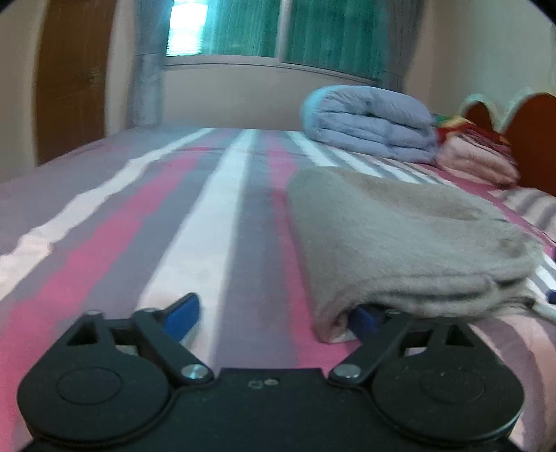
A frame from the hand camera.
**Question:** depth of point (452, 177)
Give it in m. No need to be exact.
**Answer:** 0.76 metres.

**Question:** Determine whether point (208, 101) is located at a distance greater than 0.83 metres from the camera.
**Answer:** yep

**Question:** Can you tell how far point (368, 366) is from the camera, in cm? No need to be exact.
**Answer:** That's 6 centimetres.

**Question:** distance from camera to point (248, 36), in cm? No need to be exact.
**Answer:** Its depth is about 139 centimetres.

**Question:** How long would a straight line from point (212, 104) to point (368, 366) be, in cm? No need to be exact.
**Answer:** They're about 176 centimetres apart.

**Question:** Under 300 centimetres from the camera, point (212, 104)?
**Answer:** yep

